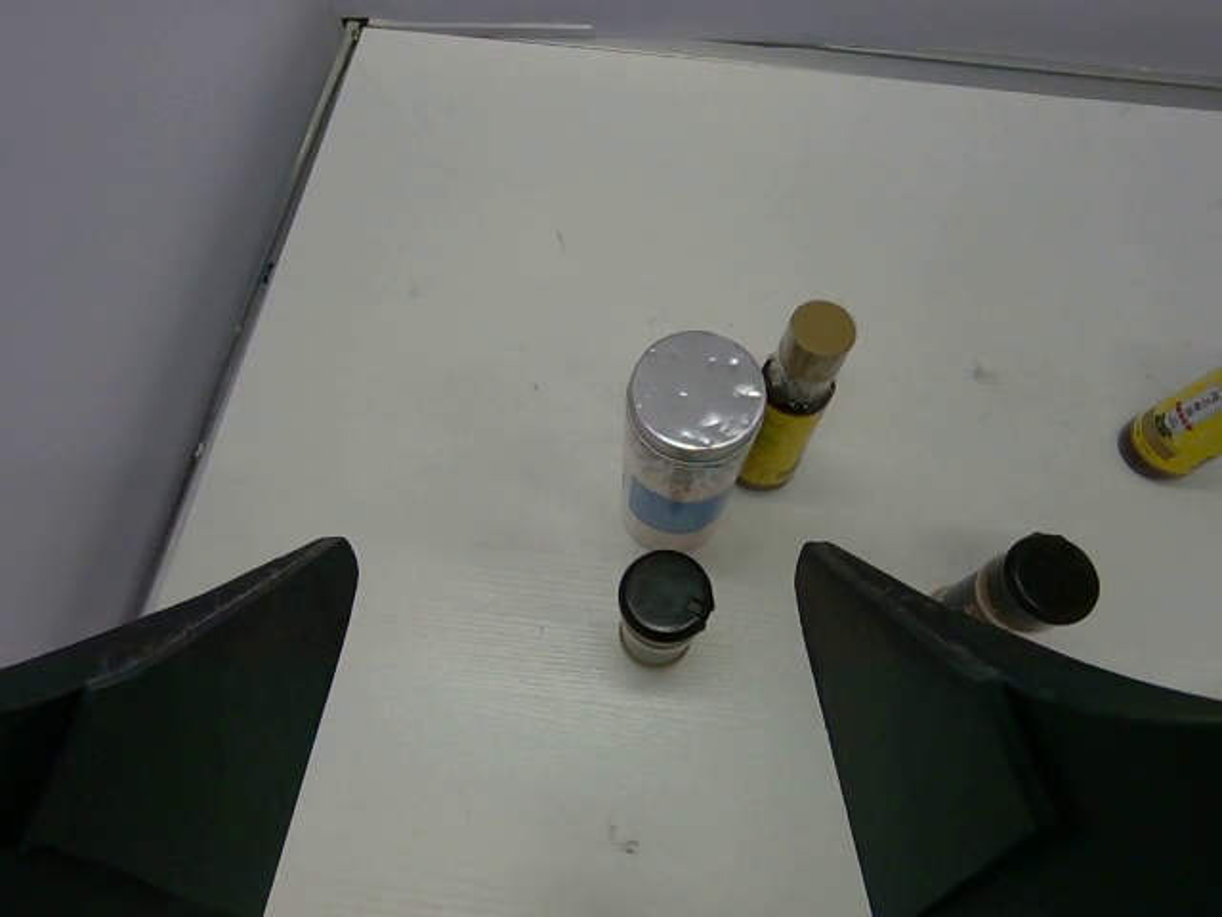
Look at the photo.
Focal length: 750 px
The brown cap sits 31 cm from the camera.
Between the yellow-labelled bottle at column 1173, row 438 and the wide silver-lidded jar, the one closer to the camera is the wide silver-lidded jar.
